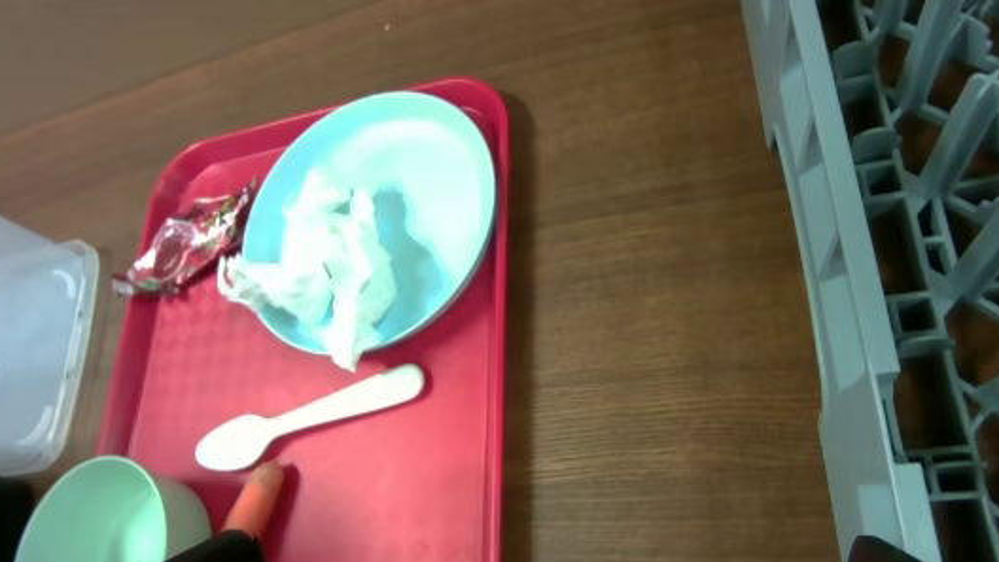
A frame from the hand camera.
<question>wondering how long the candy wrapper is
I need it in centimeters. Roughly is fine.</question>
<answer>12 cm.</answer>
